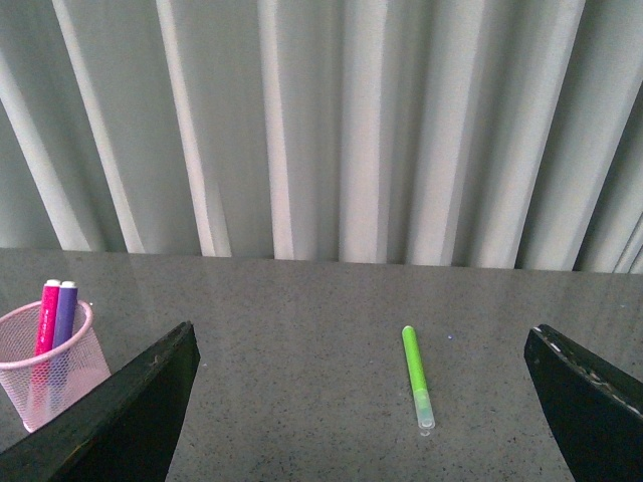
### What is the remaining forward travel for the fingers to reach the cup at pixel (50, 377) (cm)? Return JSON.
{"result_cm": 15.5}

### which way to nudge the arm for the cup at pixel (50, 377), left or right
Return JSON.
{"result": "left"}

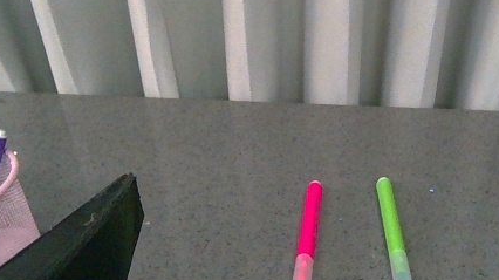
### What is the remaining forward travel for the fingers to reach the green marker at pixel (392, 246) (cm)? Return JSON.
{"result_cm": 20.9}

### which way to nudge the arm for the green marker at pixel (392, 246), left or right
Return JSON.
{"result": "right"}

